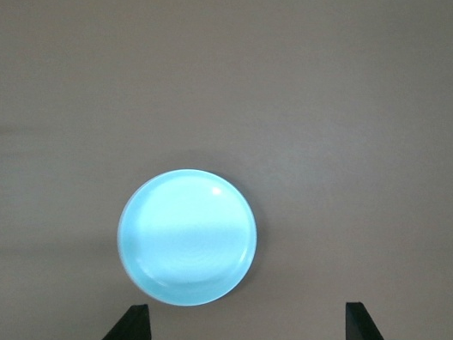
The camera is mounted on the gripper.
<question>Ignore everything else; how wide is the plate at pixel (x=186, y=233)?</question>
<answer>18.7 cm</answer>
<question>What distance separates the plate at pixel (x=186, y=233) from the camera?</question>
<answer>46.5 cm</answer>
